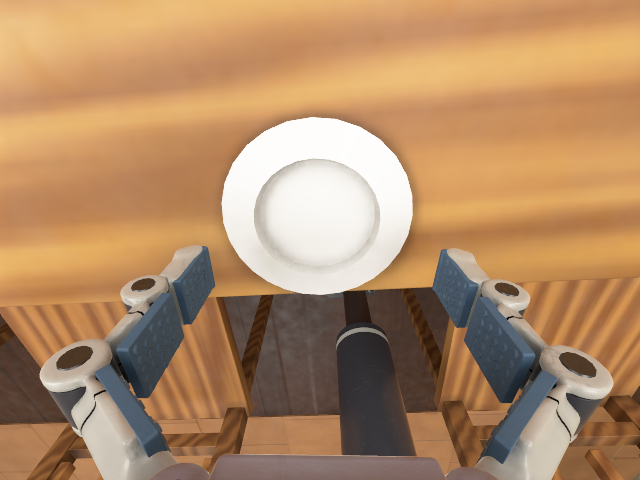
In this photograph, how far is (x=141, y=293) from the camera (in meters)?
0.101

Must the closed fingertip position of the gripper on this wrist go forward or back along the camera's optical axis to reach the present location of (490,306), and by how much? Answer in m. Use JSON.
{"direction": "back", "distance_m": 0.041}

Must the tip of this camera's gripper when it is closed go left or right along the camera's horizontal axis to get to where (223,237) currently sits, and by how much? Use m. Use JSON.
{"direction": "left", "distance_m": 0.058}

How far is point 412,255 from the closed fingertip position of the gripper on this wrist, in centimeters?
6.5

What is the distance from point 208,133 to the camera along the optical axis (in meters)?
0.144

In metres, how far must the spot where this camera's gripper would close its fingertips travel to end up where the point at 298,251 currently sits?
0.036

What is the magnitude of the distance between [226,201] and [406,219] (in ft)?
0.320

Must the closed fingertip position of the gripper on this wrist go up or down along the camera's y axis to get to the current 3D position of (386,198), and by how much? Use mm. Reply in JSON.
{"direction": "up", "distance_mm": 34}

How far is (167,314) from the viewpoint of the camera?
0.332 ft

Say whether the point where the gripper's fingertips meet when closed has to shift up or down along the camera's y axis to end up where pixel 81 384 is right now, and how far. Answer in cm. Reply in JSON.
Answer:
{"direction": "down", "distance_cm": 2.4}

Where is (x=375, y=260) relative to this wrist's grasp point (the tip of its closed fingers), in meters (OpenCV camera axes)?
(0.030, -0.001, 0.030)

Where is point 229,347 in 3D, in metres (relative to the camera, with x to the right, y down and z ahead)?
(-0.191, 0.227, 0.615)

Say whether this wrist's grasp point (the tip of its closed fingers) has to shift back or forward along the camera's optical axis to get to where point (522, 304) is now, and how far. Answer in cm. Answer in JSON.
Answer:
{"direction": "back", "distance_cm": 4.0}

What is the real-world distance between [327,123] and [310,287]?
95 mm

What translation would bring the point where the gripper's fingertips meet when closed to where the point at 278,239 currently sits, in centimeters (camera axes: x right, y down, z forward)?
(-2.6, -1.3, 2.9)

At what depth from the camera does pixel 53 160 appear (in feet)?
0.495

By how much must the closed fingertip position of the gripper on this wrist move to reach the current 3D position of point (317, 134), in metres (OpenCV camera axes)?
(-0.003, -0.063, -0.001)

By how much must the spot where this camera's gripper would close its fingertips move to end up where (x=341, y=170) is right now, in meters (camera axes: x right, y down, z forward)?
(0.009, -0.048, 0.010)

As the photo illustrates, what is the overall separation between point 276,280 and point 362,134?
0.097 metres

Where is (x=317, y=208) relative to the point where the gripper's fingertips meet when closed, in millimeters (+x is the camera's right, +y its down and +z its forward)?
(-3, -30, 20)
